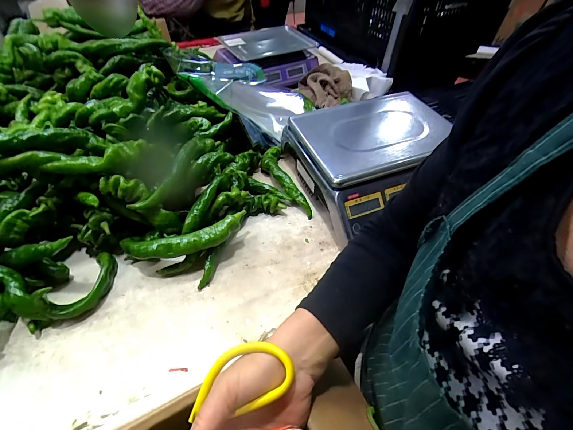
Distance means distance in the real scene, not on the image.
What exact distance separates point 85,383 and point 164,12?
1.211 meters

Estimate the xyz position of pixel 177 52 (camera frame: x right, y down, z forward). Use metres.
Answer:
(-0.282, -0.421, 0.751)

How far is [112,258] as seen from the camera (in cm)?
49.8

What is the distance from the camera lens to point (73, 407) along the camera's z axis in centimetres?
38.0

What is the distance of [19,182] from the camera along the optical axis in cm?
50.3

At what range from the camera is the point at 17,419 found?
37.0 centimetres

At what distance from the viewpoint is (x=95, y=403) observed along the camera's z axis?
383 mm

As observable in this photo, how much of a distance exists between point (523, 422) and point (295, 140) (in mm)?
522

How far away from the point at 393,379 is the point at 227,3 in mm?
1503

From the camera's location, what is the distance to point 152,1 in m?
1.005

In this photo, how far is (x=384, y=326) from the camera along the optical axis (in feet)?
1.263

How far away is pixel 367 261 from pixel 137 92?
49.6 centimetres

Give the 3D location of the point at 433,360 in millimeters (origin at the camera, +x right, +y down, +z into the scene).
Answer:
(127, 126, 251)

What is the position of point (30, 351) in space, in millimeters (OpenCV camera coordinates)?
(-371, 198, 420)

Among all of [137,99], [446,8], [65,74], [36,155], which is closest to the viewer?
[36,155]

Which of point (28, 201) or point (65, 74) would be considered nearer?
point (28, 201)

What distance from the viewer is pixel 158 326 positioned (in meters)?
0.453

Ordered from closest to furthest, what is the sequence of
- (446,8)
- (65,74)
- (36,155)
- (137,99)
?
(36,155) → (137,99) → (65,74) → (446,8)

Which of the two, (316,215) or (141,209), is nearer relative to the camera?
(141,209)

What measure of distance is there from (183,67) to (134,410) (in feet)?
2.284

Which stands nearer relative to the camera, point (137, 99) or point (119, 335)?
point (119, 335)

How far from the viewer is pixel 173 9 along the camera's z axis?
1056 millimetres

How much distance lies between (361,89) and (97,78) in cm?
65.6
